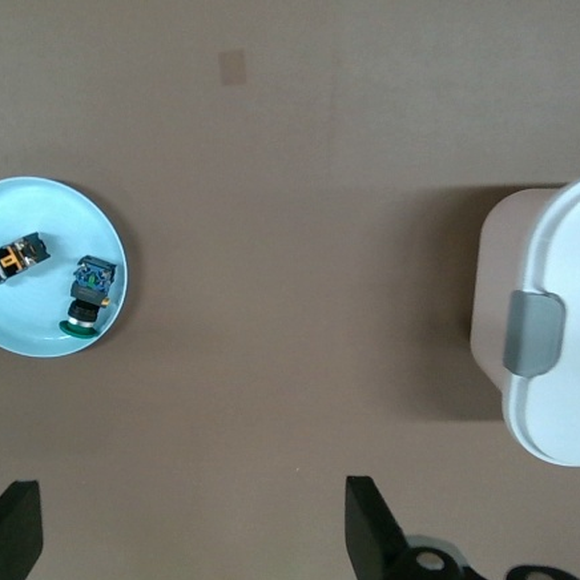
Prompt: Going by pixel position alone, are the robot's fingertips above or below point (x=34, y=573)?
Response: above

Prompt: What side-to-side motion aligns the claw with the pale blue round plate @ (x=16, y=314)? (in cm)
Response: left 21.4 centimetres

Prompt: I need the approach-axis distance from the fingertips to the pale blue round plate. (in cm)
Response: 38.0 centimetres

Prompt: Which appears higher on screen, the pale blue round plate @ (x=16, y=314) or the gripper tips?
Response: the pale blue round plate @ (x=16, y=314)

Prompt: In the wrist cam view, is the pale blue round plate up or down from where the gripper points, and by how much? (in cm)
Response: up 0.6 centimetres

